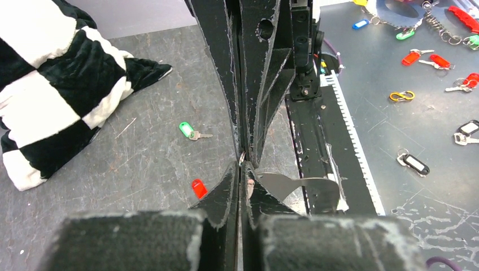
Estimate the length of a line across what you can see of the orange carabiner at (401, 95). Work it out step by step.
Actual span ≈ 5.5 cm
Opposite edges: (389, 97), (414, 95)
Span in the image = √((414 - 389)² + (97 - 95)²) = 25 px
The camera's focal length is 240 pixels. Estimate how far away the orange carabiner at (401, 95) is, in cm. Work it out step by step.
Depth = focal length · actual span / span in the image = 240 · 5.5 / 25 = 52.8 cm
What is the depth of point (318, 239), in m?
0.031
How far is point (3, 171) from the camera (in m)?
0.572
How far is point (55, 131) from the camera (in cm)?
49.2
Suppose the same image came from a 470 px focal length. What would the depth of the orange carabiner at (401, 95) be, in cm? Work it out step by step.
Depth = focal length · actual span / span in the image = 470 · 5.5 / 25 = 103.4 cm
